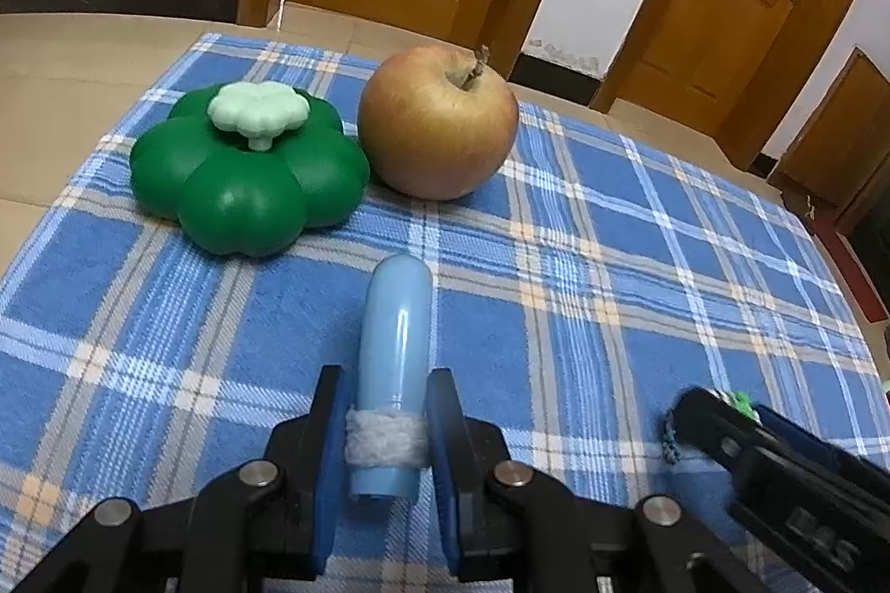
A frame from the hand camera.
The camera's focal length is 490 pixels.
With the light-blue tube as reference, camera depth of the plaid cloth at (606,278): farther.
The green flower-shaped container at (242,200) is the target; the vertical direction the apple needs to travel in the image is down.
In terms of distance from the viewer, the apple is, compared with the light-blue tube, farther.
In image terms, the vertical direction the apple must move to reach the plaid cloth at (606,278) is down.
